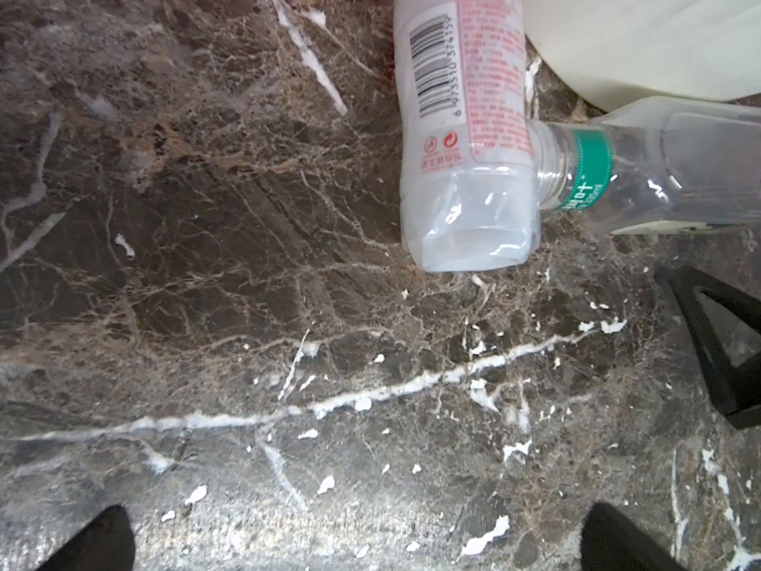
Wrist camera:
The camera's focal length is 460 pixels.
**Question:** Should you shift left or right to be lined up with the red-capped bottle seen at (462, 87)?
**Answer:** right

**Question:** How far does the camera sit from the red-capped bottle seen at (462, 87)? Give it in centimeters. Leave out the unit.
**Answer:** 17.2

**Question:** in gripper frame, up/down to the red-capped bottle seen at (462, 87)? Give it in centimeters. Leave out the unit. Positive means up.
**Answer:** 6.8

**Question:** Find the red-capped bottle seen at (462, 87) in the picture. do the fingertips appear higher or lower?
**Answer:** lower

